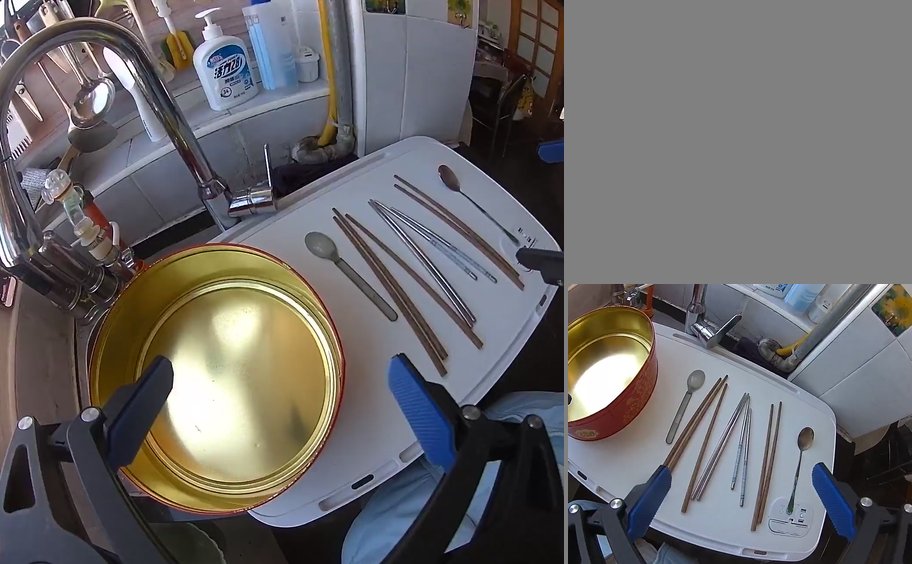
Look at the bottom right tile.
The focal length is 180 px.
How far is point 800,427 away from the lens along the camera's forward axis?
0.369 meters

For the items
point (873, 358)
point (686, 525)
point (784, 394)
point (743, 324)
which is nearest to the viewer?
point (686, 525)

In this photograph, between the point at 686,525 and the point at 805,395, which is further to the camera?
the point at 805,395

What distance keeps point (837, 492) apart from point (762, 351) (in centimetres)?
42.1

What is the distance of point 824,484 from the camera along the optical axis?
0.300ft

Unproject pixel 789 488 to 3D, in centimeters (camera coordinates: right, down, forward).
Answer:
(9.4, 12.3, 30.9)

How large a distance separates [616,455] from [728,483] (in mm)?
195

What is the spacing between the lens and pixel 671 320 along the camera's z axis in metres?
0.422

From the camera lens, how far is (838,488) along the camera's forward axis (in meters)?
0.077

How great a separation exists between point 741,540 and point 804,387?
384 mm

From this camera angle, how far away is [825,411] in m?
0.415

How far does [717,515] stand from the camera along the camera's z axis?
25.4cm

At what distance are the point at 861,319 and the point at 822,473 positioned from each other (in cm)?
30.1

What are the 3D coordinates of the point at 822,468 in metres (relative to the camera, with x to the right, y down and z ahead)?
(0.051, 0.028, 0.097)

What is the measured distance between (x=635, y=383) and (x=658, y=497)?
0.186m

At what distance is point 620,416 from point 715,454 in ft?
0.547

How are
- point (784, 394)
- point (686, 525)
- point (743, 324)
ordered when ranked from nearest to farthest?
point (686, 525) → point (784, 394) → point (743, 324)

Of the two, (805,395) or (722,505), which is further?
(805,395)

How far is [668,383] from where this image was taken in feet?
1.011

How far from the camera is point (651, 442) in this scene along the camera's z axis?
0.858ft

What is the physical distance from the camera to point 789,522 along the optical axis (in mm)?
284

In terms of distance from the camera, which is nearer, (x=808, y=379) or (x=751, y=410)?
(x=751, y=410)

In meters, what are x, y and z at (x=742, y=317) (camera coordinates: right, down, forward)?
(0.007, -0.283, 0.408)
